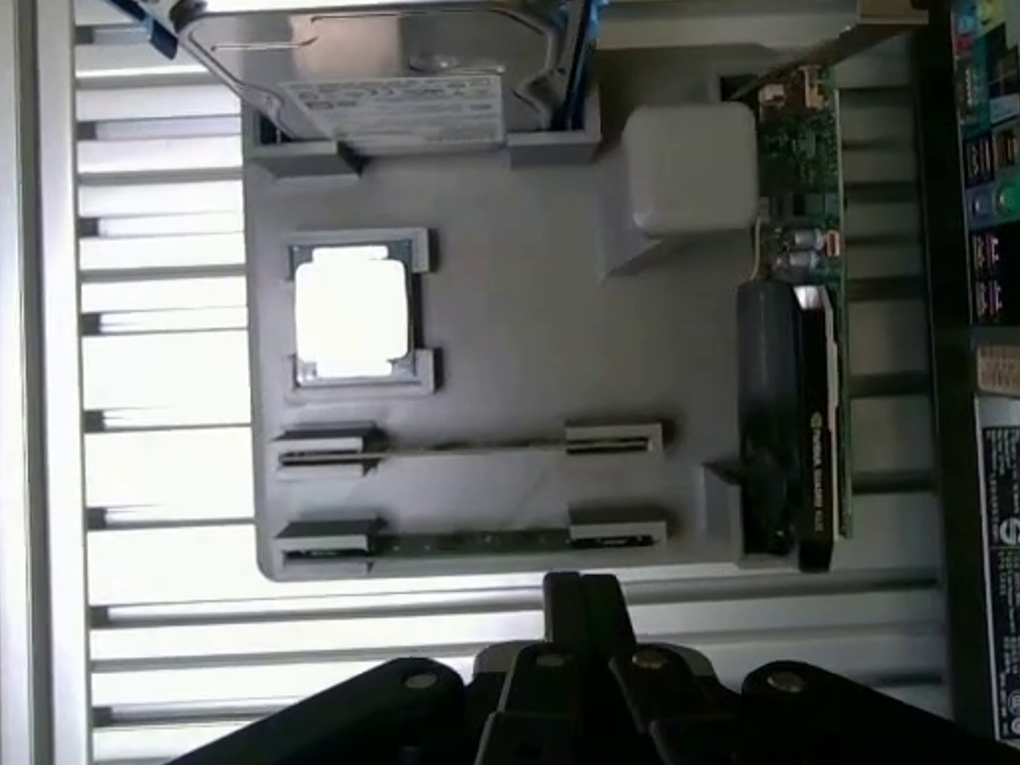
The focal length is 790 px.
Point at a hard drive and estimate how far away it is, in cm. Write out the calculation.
Location: (416, 24)
Endpoints: (138, 16), (595, 22)
Apparent size = √((595 − 138)² + (22 − 16)²) = 457 px
Real size ≈ 10.9 cm
Distance from the camera = focal length × real size / apparent size = 790 × 10.9 / 457 = 18.8 cm
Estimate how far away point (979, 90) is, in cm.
29.1
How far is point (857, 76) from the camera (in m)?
0.32
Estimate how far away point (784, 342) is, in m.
0.25
